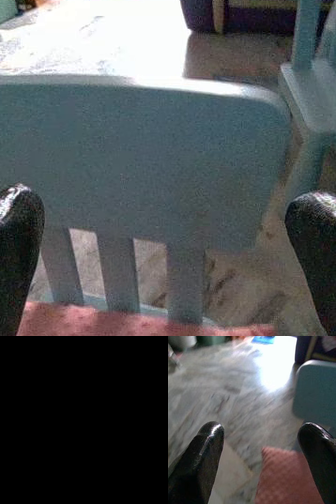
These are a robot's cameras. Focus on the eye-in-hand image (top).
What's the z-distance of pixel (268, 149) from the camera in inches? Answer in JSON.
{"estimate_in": 13.6}
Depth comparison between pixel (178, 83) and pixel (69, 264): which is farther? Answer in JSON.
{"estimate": "pixel (69, 264)"}
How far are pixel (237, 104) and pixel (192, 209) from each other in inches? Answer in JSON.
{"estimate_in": 5.1}
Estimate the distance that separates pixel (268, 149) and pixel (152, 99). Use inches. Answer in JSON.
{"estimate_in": 4.5}
